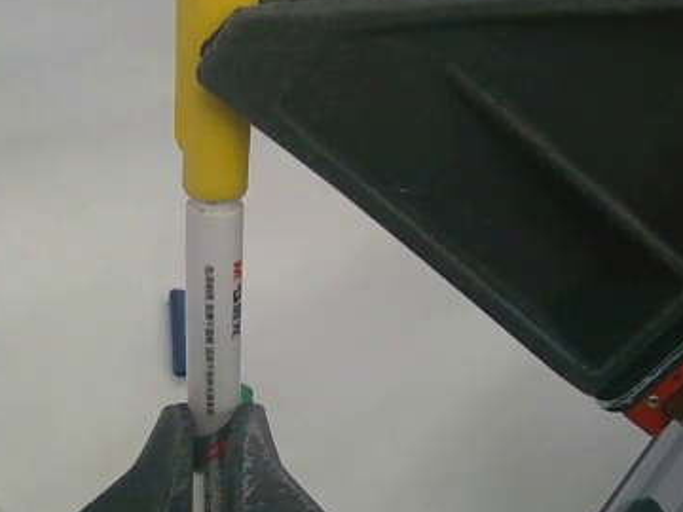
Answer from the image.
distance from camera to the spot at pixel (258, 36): 10.9 centimeters
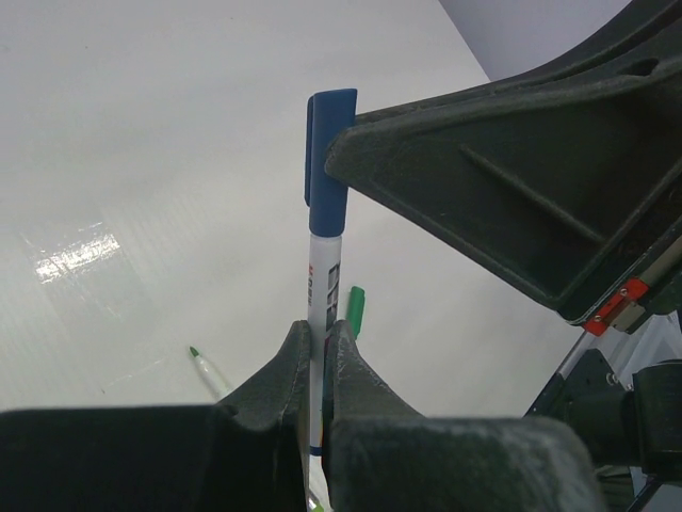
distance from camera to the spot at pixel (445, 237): 11.8 centimeters
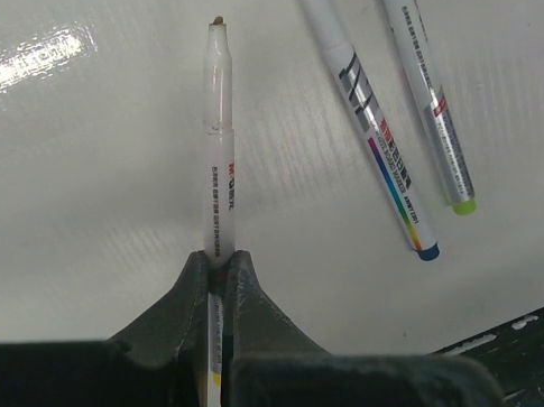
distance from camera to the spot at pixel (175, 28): 13.9 centimeters
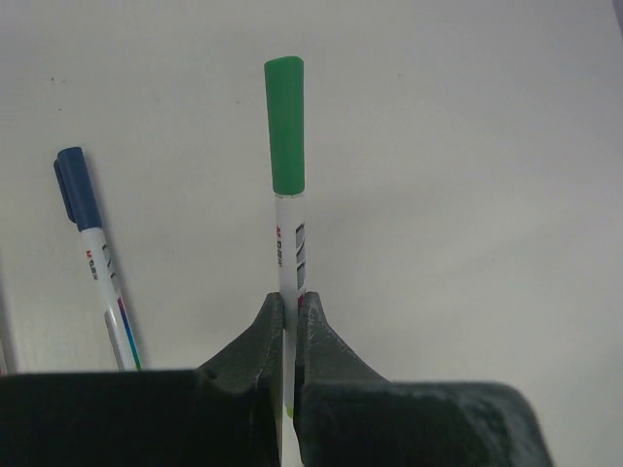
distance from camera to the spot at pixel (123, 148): 20.4 centimeters
